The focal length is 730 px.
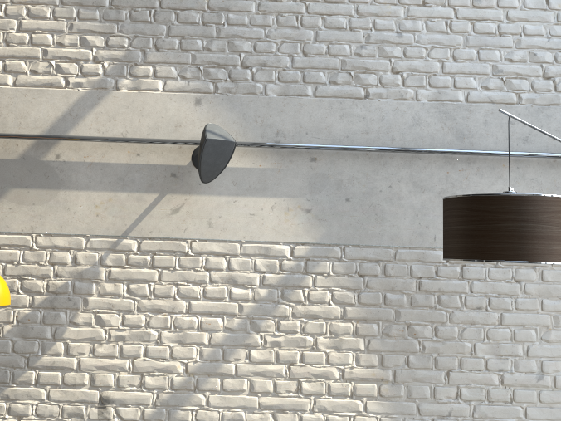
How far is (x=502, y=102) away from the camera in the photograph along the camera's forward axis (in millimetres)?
4032

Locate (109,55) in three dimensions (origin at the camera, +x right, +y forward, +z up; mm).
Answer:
(-923, 3882, 840)

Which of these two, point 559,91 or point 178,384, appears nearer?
point 178,384

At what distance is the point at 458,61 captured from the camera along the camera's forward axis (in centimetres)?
403

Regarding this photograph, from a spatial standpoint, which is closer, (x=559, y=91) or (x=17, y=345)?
(x=17, y=345)

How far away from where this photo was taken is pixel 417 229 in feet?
13.0

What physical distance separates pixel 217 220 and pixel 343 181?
697 millimetres

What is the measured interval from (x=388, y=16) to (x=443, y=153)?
0.81m

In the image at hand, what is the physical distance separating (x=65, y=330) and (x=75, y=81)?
131 centimetres

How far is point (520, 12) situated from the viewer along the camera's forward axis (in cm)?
407

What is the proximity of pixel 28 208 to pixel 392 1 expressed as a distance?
2267 millimetres

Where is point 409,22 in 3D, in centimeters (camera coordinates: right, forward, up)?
(71, 402, 103)

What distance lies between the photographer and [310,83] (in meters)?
3.96

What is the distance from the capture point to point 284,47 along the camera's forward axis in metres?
3.96

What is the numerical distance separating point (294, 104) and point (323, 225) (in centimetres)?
67

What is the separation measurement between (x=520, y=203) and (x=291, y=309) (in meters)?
1.38

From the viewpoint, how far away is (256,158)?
154 inches

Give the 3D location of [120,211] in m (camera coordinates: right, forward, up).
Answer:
(-0.84, 3.84, -0.01)

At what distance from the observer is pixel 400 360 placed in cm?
391

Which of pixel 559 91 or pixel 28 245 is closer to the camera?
pixel 28 245

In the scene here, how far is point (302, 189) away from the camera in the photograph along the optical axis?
392cm
